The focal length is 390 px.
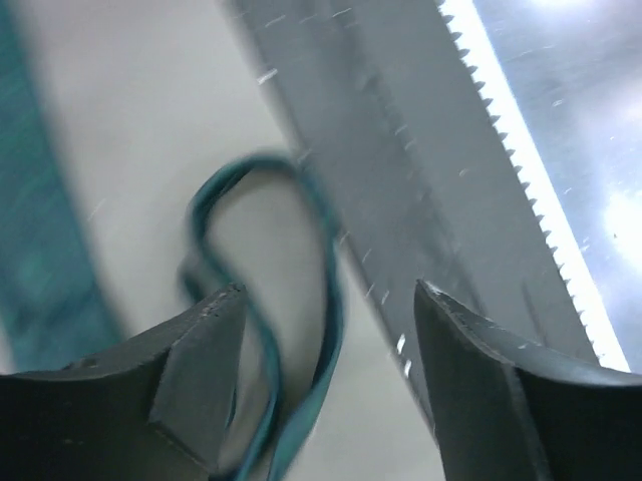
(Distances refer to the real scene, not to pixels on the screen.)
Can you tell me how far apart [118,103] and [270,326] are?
0.168 meters

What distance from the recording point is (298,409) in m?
0.245

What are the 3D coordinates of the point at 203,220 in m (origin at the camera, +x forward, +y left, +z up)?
(0.244, 0.077, 0.013)

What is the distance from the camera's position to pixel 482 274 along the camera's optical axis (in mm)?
242

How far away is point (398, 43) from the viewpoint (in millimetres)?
232

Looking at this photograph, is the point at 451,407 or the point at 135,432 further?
the point at 451,407

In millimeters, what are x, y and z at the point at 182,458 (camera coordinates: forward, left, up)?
(87, 32, -49)

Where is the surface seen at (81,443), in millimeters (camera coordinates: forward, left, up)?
(57, 36, -30)

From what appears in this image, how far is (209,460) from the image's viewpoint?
0.105 metres

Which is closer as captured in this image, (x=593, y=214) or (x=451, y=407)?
(x=451, y=407)

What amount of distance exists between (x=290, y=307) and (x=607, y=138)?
221 mm

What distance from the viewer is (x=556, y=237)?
239 millimetres

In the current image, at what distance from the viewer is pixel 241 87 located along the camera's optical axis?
240 millimetres

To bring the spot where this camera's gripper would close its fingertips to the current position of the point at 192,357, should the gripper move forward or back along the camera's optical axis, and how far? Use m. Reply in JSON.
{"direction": "back", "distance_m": 0.057}

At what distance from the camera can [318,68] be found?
0.235m

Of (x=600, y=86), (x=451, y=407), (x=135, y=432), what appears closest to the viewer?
(x=135, y=432)

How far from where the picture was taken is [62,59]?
240mm

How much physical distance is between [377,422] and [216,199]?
0.577 feet

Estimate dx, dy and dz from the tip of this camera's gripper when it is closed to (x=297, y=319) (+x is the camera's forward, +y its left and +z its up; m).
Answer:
(0.100, 0.019, -0.030)

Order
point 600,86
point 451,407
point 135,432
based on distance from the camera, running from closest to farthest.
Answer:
point 135,432, point 451,407, point 600,86

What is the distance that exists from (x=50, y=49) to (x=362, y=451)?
322 millimetres

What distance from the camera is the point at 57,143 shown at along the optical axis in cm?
24.3

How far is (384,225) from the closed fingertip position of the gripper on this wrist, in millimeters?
103

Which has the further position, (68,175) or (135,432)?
(68,175)

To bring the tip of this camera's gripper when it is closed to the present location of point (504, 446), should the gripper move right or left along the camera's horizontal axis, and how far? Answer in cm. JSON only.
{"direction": "right", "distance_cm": 3.2}

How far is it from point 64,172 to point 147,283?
8.6cm

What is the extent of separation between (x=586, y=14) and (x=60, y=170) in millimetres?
336
